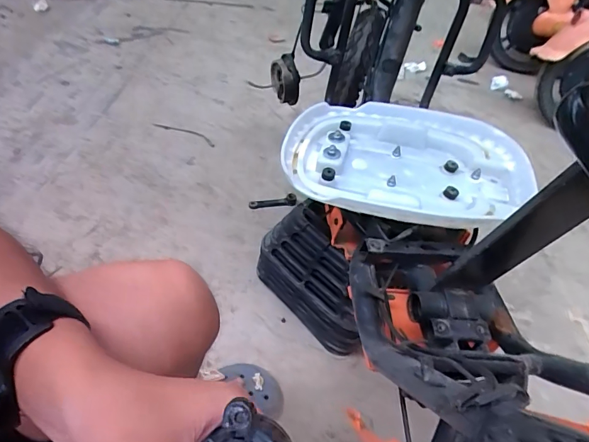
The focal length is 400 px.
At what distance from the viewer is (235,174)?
1.05m

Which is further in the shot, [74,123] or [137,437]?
[74,123]

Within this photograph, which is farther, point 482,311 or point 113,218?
point 113,218

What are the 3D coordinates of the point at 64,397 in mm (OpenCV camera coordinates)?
(-115, 88, 189)

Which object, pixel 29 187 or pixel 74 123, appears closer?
pixel 29 187

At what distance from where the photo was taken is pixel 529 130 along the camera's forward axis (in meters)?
1.68

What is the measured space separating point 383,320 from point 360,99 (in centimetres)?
50.5

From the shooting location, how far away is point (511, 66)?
1.75 meters

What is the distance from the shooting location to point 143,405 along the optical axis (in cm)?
18.5

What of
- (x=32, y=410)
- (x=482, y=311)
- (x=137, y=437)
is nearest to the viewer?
(x=137, y=437)

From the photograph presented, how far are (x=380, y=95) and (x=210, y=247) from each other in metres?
0.48

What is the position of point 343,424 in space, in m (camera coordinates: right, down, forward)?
(0.085, 0.355, 0.708)

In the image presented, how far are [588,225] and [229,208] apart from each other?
3.149 feet

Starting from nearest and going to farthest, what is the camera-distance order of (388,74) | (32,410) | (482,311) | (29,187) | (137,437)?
(137,437) < (32,410) < (482,311) < (388,74) < (29,187)

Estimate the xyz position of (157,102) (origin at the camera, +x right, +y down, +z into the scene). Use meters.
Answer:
(-0.400, -0.345, 1.133)

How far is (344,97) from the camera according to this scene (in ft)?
2.86

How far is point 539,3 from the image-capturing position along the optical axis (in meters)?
1.71

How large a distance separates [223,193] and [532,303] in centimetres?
76.0

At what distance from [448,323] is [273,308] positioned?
39.1 cm

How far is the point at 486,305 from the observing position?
1.742 feet

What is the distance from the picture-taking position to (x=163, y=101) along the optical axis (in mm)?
1136

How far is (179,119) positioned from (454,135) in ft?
2.30

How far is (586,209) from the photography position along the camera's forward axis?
38.5cm
